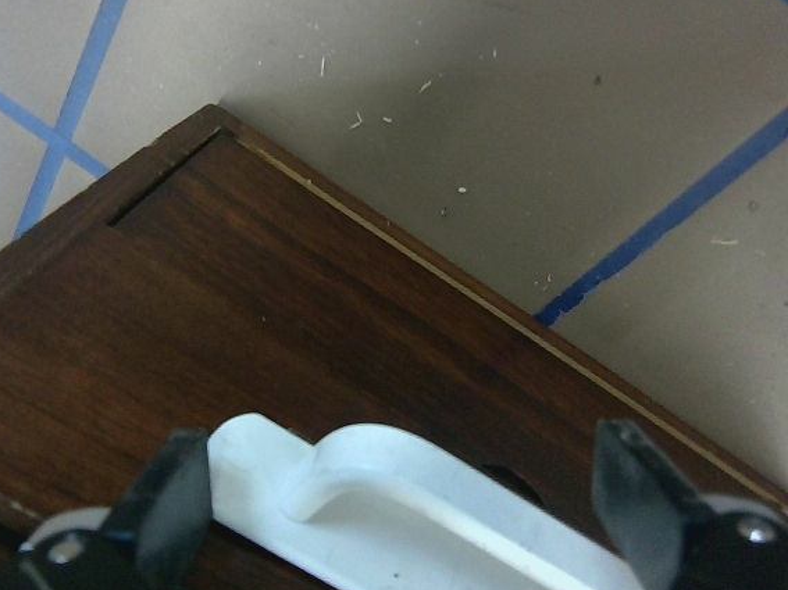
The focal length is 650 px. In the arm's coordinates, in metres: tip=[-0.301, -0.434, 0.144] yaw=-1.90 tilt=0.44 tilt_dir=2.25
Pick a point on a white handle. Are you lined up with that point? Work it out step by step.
White handle: at (427, 508)
Where the gripper would land: (401, 428)
Gap right in the picture ≈ 0.010 m
Gap up in the picture ≈ -0.003 m
Picture right, in the arm's axes = (cos(yaw), sin(yaw)) = (cos(-1.90), sin(-1.90)) = (-0.323, -0.946)
Picture up, in the arm's axes = (-sin(yaw), cos(yaw)) = (0.946, -0.323)
Move = gap right × picture right + gap up × picture up = 0.010 × (-0.323, -0.946) + (-0.003) × (0.946, -0.323) = (-0.006, -0.008) m
New position = tip + move = (-0.301, -0.434) + (-0.006, -0.008) = (-0.307, -0.442) m
Distance to move = √((-0.006)² + (-0.008)²) = 0.010 m
Lined up (within 0.02 m)? 0.010 < 0.02, so yes
